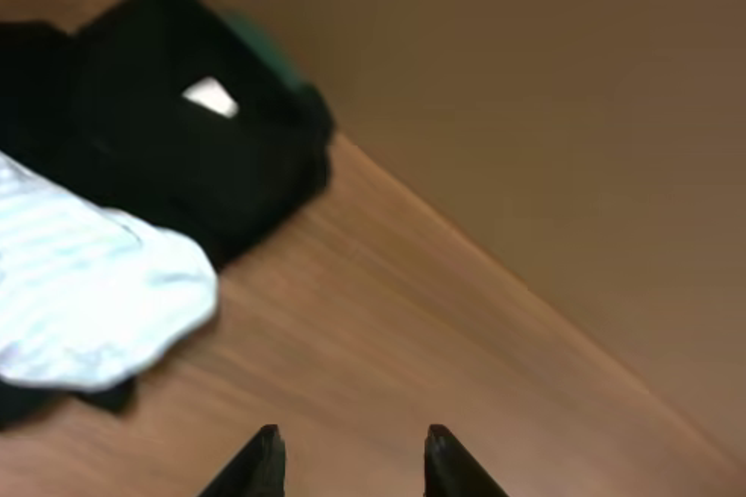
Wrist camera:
Is the gripper to the left of the black garment at column 29, row 90 in the image? (Y/N)
Answer:
N
Would the hand remain short of the black garment at column 29, row 90 following a 320 mm forward move along its axis? (Y/N)
Answer:
N
Horizontal alignment with the striped cloth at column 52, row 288 requires moving which way, left or right?
Answer:
left
Would the gripper still be short of the striped cloth after advancing 70 mm in the direction it points? (Y/N)
Answer:
Y
What is the up/down distance the TCP must travel in the tool frame to align with the black garment at column 29, row 90, in mm?
Answer:
42 up
